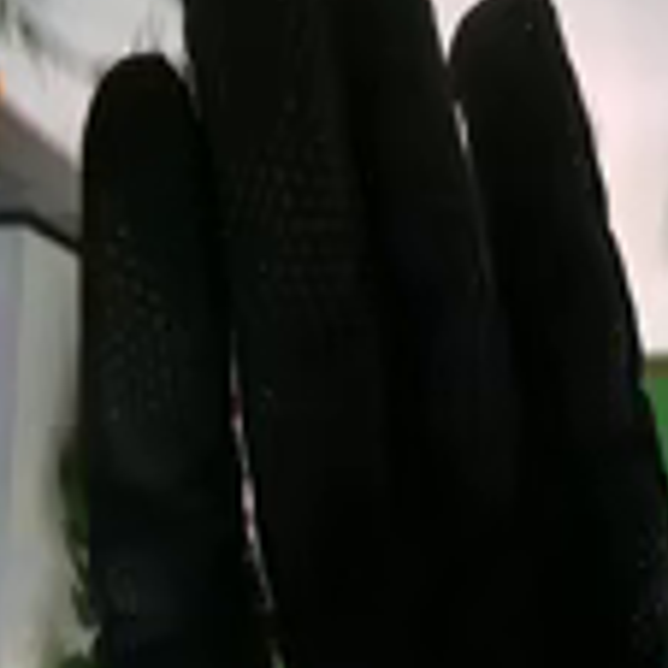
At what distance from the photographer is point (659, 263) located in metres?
0.31

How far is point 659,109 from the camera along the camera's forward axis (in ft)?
0.70

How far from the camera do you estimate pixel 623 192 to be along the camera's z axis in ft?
0.86

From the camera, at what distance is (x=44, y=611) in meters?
3.08

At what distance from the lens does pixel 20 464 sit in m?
3.08

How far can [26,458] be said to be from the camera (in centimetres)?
308.9

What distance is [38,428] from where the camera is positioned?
10.275ft
